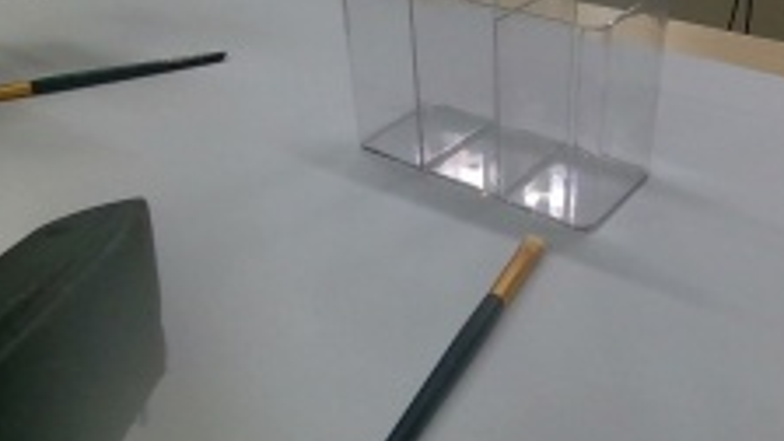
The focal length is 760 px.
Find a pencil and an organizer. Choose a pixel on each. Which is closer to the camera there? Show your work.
Pencil: pixel (470, 337), depth ≈ 24.6 cm
Organizer: pixel (505, 12), depth ≈ 27.4 cm
Comparison: 24.6 < 27.4
Closer: pencil
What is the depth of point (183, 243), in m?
0.30
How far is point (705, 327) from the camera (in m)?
0.25
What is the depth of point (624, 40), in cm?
26.7
